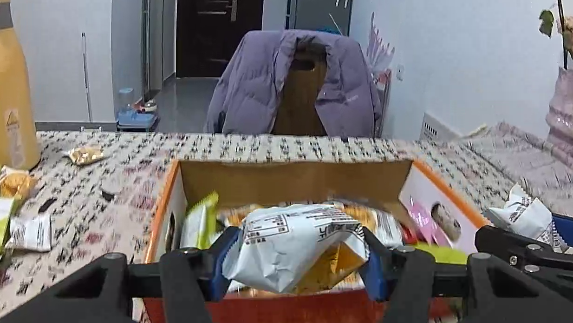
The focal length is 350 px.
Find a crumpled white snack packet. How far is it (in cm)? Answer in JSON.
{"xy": [297, 252], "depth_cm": 12.7}
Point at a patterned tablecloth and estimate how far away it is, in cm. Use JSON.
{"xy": [107, 212], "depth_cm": 40.5}
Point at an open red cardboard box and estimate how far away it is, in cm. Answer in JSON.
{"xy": [292, 310], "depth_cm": 23.8}
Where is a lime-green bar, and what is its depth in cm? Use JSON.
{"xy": [199, 224], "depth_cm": 33.5}
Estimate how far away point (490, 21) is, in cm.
109.0
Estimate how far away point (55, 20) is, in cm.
213.3
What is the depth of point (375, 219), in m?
0.345
